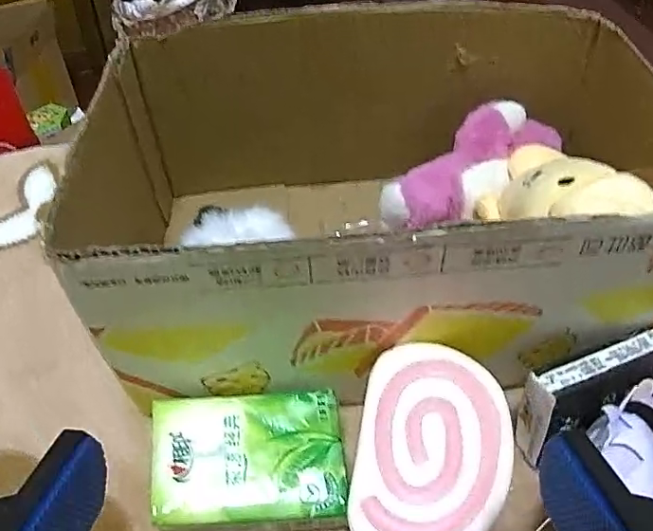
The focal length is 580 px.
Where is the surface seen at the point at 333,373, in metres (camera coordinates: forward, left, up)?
(0.225, -0.003, -0.042)

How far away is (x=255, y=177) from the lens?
1.069ft

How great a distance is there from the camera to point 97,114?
0.218 meters

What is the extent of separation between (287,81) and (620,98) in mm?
164

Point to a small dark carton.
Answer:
(598, 383)

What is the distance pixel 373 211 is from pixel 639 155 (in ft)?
0.472

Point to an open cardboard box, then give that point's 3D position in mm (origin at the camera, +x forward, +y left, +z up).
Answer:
[389,312], at (195, -21, -16)

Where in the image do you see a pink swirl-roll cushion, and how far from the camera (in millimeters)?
(432, 459), 179 millimeters

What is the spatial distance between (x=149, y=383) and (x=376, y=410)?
0.092m

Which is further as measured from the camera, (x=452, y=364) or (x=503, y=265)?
(x=452, y=364)

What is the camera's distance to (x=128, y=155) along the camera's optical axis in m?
0.256

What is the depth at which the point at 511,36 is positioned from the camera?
26.6 centimetres

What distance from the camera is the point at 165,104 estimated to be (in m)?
0.282

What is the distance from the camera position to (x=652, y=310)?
8.29 inches

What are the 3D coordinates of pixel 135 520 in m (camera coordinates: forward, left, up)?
(0.215, 0.079, -0.104)

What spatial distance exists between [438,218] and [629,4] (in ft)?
5.799

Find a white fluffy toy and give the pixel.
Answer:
(238, 227)

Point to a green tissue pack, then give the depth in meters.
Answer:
(243, 464), 0.203 meters

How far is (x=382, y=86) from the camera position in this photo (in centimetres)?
28.6

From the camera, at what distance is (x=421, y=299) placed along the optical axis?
190 millimetres

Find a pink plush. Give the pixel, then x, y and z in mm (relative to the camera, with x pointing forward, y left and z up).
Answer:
[465,160], at (268, -65, 49)

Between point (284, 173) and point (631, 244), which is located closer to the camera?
point (631, 244)

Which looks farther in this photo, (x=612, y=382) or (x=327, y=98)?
(x=327, y=98)
